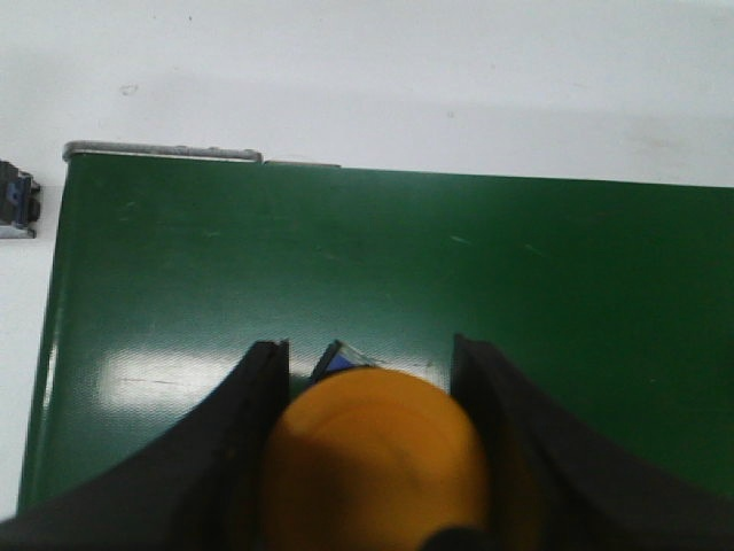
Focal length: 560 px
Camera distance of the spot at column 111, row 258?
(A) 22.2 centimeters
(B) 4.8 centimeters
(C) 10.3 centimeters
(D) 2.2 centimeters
A
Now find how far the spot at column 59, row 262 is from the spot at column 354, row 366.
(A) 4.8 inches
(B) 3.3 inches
A
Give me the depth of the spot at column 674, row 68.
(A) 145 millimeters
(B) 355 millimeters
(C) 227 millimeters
B
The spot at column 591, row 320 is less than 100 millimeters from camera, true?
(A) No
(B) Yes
A
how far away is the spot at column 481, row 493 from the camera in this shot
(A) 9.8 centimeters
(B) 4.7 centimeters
A
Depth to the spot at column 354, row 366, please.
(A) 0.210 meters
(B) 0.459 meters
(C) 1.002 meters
A
